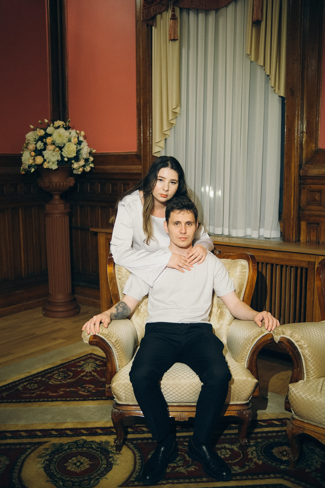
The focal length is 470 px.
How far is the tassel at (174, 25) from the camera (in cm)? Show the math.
Edge pixels: (173, 6), (173, 40)
Actual size: about 28.8 cm
Size in pixels = 40 - 6 = 34 px
Distance from the camera = focal length * actual size / size in pixels = 470 * 28.8 / 34 = 398.1 cm
